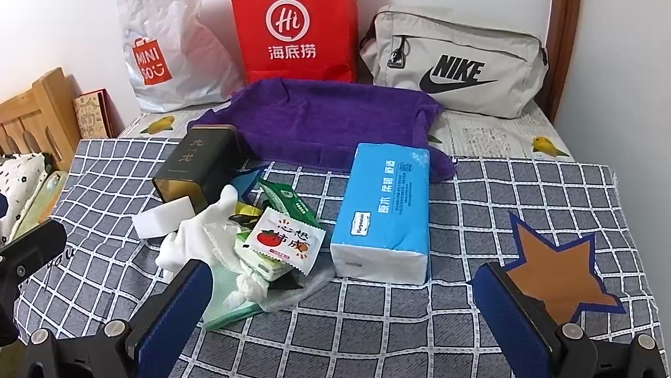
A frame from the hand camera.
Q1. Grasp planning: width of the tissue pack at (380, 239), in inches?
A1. 3.3 in

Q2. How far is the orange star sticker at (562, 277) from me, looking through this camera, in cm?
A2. 26.9 cm

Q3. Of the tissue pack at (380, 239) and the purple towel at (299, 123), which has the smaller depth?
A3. The tissue pack

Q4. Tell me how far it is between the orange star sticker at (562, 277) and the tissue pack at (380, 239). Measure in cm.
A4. 21.9 cm

